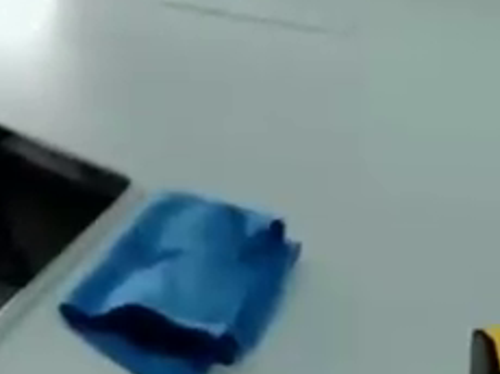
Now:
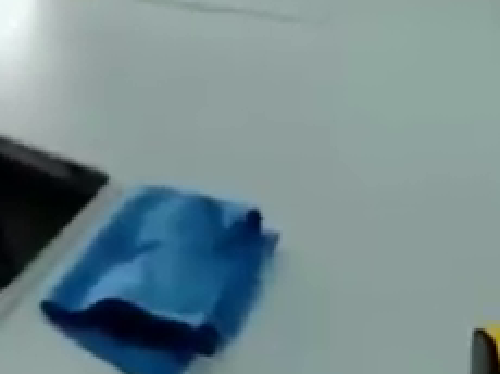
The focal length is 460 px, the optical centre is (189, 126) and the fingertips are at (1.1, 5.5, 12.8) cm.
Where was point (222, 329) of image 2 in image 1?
[241, 339]
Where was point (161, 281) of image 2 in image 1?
[184, 289]
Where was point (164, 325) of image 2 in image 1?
[185, 333]
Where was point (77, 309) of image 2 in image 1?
[96, 314]
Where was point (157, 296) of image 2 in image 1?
[179, 304]
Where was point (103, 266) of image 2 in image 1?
[123, 271]
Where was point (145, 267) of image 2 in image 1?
[166, 274]
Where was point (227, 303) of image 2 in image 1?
[248, 313]
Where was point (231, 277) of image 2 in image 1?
[254, 286]
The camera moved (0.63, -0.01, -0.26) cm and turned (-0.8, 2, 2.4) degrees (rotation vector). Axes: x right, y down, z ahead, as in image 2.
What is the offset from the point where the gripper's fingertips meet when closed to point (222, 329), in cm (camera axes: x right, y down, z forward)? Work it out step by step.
Same point in image 1: (241, 339)
Lens distortion: too large to triangulate
Estimated depth ≈ 20.2 cm
Right of the camera ≈ 1.6 cm
Down from the camera ≈ 9.6 cm
From the fingertips = (right, down, depth) - fingertips = (1.6, 9.6, 20.2) - (1.1, 5.5, 12.8) = (0.5, 4.1, 7.4) cm
Between the fingers? no
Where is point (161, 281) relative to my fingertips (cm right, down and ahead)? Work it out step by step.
Same point in image 1: (184, 289)
Lens distortion: small
Without the rotation = (184, 289) rotated by (0.8, -2, -2.4) degrees = (175, 282)
Parallax in x = 175 - 161 = 14 px
Pixels from centre = 175 - 189 = -14 px
Depth = (focal length * move right - pixels from centre * move ahead) / parallax = (460 * 0.63 - (-14) * (-0.26)) / 14 = (289.8 - 3.64) / 14 = 286.16 / 14 = 20.4 cm
Right of the camera ≈ -1.3 cm
Down from the camera ≈ 7.2 cm
From the fingertips = (right, down, depth) - fingertips = (-1.3, 7.2, 20.4) - (1.1, 5.5, 12.8) = (-2.4, 1.7, 7.6) cm
Between the fingers? no
